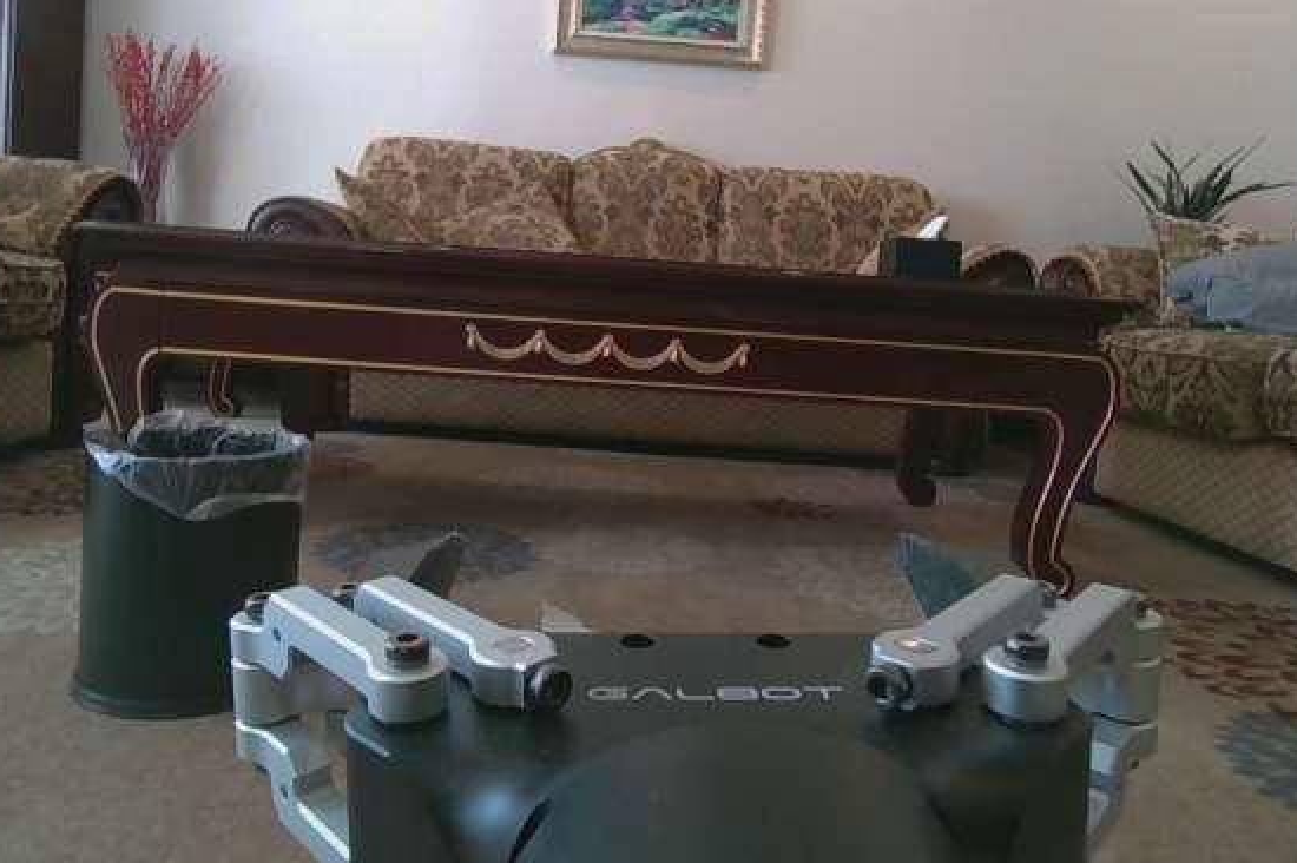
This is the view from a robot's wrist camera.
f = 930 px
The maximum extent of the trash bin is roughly 339 mm.
